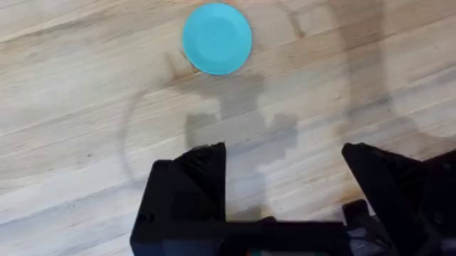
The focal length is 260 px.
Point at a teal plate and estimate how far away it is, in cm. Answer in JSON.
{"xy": [216, 38], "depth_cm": 43.3}
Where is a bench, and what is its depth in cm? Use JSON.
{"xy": [85, 107], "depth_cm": 43.0}
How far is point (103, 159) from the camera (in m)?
0.44
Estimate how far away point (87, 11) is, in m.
0.41
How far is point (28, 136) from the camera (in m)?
0.43
